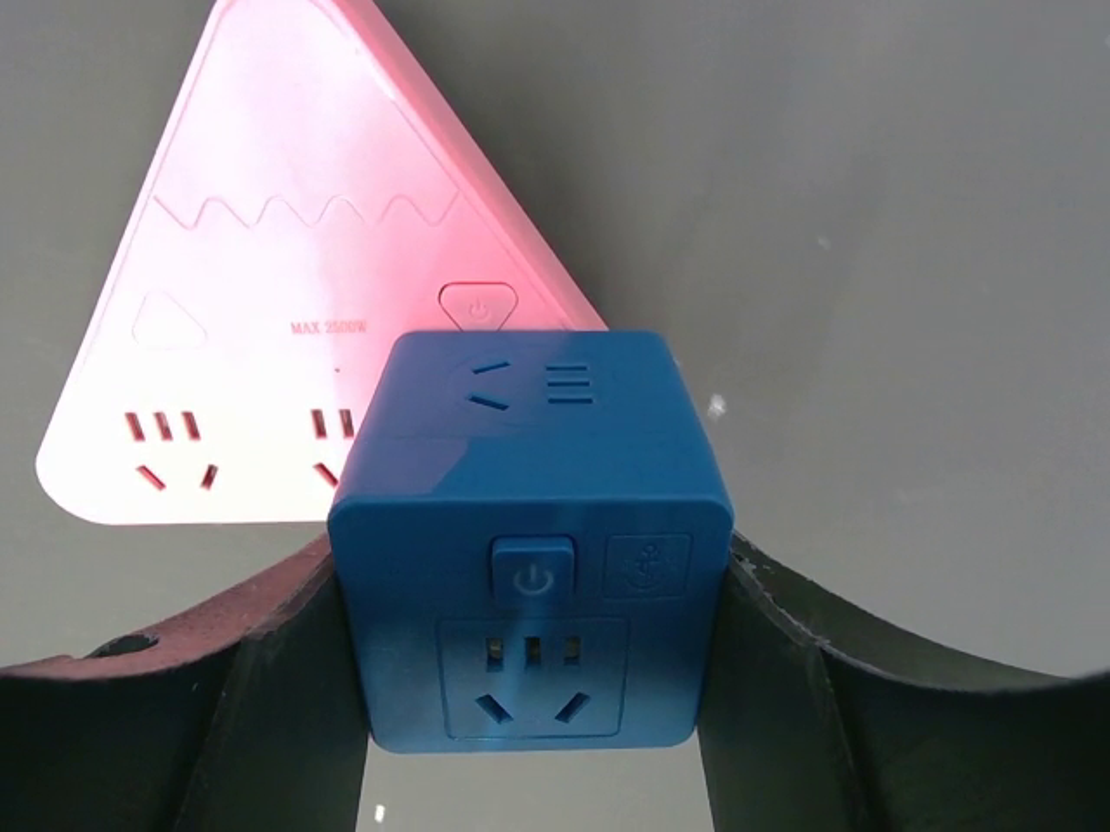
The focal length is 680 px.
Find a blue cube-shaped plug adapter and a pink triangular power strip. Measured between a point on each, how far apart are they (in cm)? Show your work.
Blue cube-shaped plug adapter: at (529, 555), depth ≈ 9.7 cm
Pink triangular power strip: at (278, 330), depth ≈ 14.4 cm
Difference in the image plane ≈ 6.7 cm
Depth difference = 14.4 - 9.7 = 4.7 cm
Total distance = sqrt(difference in the image plane^2 + depth difference^2) = sqrt(6.7^2 + 4.7^2) = 8.2 cm
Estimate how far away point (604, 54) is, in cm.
15.9
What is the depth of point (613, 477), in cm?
9.8
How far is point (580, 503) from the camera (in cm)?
9.4
